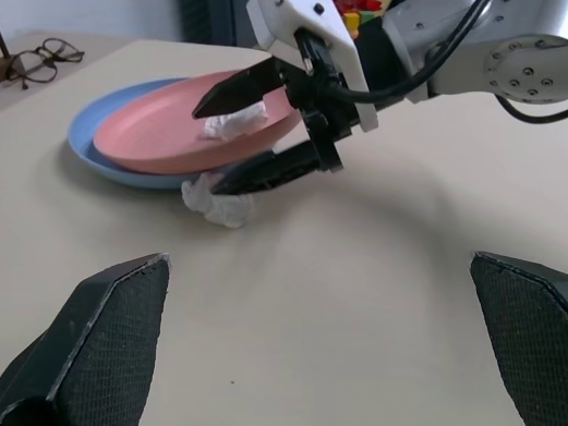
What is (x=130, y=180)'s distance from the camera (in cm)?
33.1

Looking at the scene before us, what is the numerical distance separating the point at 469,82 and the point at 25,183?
1.154ft

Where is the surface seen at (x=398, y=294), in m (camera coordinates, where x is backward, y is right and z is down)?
(-0.260, 0.070, 0.050)

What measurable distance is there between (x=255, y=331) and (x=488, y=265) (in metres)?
0.167

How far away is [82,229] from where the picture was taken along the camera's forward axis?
312 millimetres

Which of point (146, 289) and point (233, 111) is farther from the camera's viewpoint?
point (233, 111)

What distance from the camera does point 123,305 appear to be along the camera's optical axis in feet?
0.250

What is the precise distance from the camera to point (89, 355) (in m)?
0.063

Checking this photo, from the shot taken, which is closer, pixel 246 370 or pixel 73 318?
pixel 73 318

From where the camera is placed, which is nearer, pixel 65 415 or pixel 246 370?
pixel 65 415

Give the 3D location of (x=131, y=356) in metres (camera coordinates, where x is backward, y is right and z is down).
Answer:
(-0.077, -0.028, 0.026)

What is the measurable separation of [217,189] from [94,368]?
246 mm

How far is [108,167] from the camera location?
0.348m

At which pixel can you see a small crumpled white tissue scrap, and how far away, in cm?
(233,121), 35.1 cm

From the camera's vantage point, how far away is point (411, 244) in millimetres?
296

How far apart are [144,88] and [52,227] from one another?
20.9 cm

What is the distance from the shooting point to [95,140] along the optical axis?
368mm

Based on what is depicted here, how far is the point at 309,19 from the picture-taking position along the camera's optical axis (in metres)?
0.220
